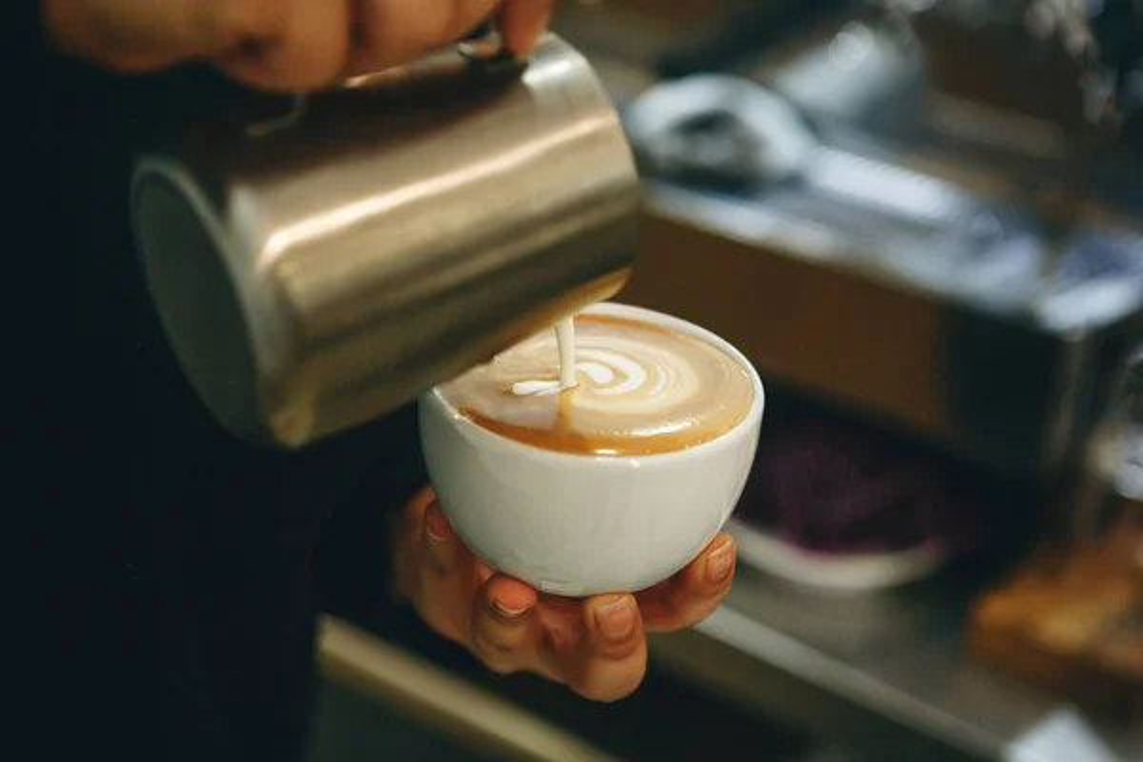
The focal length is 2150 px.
Could you tell me the width of the white ceramic cup?
A) 84 mm
B) 14 mm
C) 46 mm
D) 26 mm
A) 84 mm
From where this photo was taken, how far away is the stainless steel milk pitcher?
A) 557 mm
B) 1098 mm
C) 2165 mm
A) 557 mm
Would you mind estimating how wide the stainless steel milk pitcher is?
A) 39 mm
B) 82 mm
B) 82 mm
camera to the white ceramic cup distance pls
A) 272 mm
B) 580 mm
C) 128 mm
B) 580 mm
